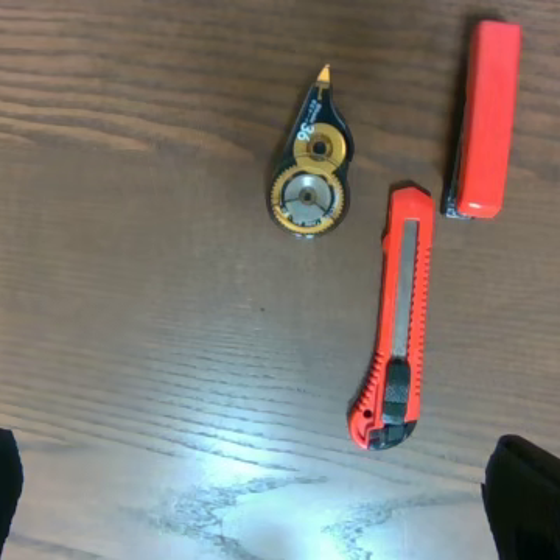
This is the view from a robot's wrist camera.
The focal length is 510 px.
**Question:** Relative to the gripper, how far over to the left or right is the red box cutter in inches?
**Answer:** right 3.3 inches

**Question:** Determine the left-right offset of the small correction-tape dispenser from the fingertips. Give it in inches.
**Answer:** right 1.4 inches

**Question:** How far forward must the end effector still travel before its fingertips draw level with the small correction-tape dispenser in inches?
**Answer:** 8.3 inches

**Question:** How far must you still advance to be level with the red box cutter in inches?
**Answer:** 6.9 inches

